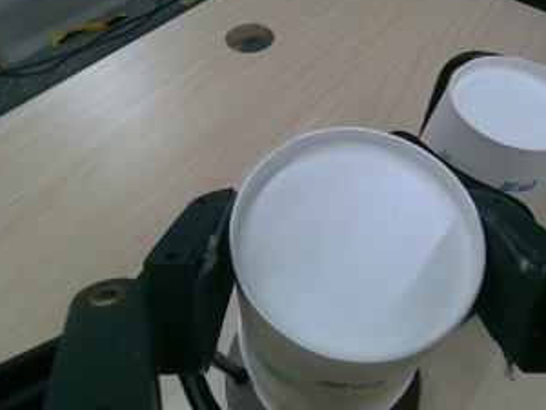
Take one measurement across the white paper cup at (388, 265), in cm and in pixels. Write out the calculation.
True size ≈ 4.9 cm
Edge pixels: (237, 276), (484, 259)
Size in the image = √((484 − 237)² + (276 − 259)²) = 248 px
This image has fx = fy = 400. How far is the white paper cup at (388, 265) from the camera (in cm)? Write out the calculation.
Distance = focal length × true size / size in the image = 400 × 4.9 / 248 = 7.9 cm
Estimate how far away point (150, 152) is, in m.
0.315
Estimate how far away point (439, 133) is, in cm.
16.4
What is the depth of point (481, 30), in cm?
41.9
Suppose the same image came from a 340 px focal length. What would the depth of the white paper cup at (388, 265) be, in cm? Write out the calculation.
Distance = focal length × true size / size in the image = 340 × 4.9 / 248 = 6.7 cm
